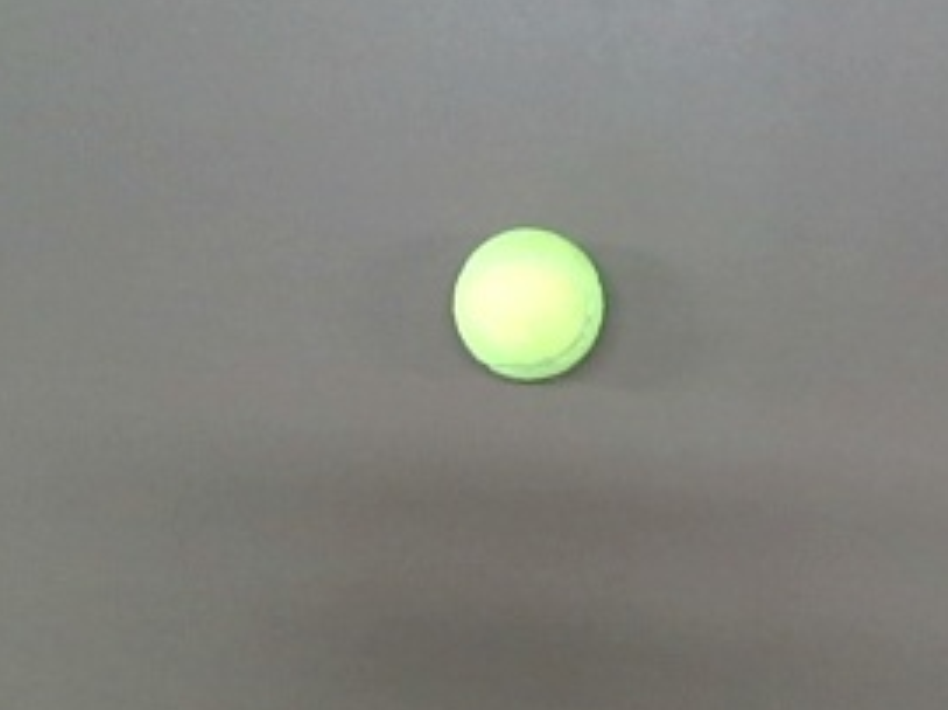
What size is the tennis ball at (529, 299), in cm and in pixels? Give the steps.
Real size ≈ 6.5 cm
Edge pixels: (529, 229), (529, 379)
Size in the image = 379 - 229 = 150 px
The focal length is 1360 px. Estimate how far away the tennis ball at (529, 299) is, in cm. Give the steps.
Depth = focal length · real size / size in the image = 1360 · 6.5 / 150 = 58.9 cm
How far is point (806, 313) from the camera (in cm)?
62.9
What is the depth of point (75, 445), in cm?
63.5
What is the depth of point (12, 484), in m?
0.64
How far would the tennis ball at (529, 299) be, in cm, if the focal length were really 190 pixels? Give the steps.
Depth = focal length · real size / size in the image = 190 · 6.5 / 150 = 8.2 cm
